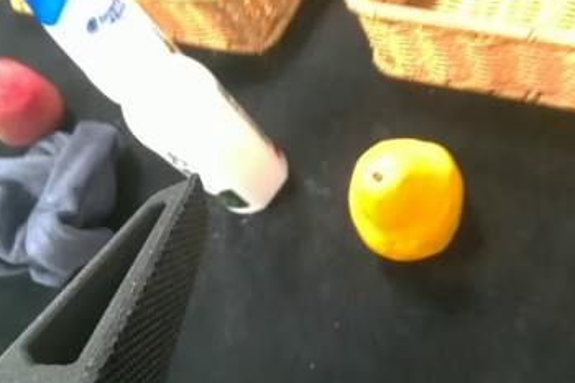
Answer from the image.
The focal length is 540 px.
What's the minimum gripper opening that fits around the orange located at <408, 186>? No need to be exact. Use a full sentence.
The estimated width of the orange located at <408, 186> is 7 cm.
